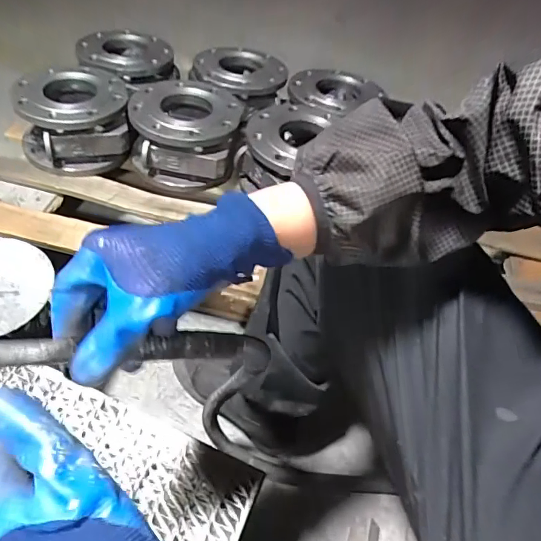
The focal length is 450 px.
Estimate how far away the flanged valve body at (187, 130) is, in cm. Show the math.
Endpoints: (127, 114), (246, 114)
True span ≈ 23.8 cm
Span in pixels = 246 − 127 = 119 px
Distance from the camera = focal length × true span ÷ span in pixels = 450 × 23.8 ÷ 119 = 90.0 cm
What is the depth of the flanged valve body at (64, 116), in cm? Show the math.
Endpoints: (13, 104), (127, 104)
True span ≈ 22.7 cm
Span in pixels = 127 − 13 = 114 px
Distance from the camera = focal length × true span ÷ span in pixels = 450 × 22.7 ÷ 114 = 89.6 cm
